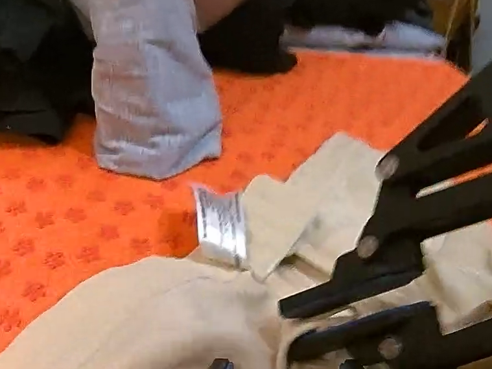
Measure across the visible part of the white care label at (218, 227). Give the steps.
Real size: about 2.3 cm
Edges: (196, 230), (245, 225)
Size in pixels = sqrt((245 - 196)^2 + (230 - 225)^2) = 49 px
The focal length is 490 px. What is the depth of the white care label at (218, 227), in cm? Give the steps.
Depth = focal length * real size / size in pixels = 490 * 2.3 / 49 = 23.0 cm
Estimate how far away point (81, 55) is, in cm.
27.4
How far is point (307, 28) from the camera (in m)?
0.462
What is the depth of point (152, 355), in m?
0.152
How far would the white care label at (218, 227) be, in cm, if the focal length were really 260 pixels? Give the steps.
Depth = focal length * real size / size in pixels = 260 * 2.3 / 49 = 12.2 cm
